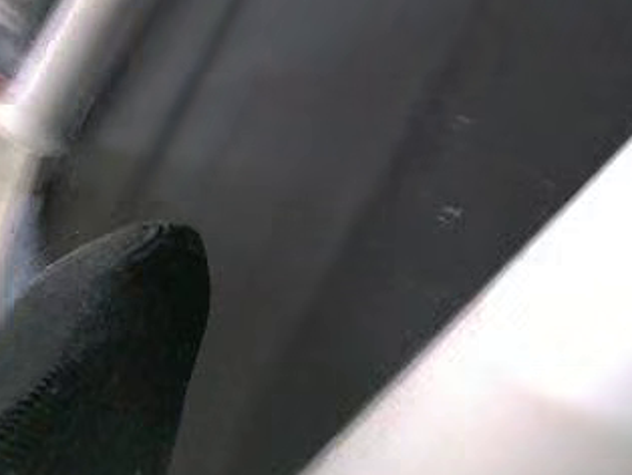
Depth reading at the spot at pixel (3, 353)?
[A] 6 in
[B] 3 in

B

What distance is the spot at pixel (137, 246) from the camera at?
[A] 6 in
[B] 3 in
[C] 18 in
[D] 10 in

B

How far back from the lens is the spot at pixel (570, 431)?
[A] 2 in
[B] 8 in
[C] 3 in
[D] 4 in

C

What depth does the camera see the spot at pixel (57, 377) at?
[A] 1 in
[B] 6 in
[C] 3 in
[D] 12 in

C

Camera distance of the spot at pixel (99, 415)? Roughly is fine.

3 in

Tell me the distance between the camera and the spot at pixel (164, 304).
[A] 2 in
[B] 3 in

B

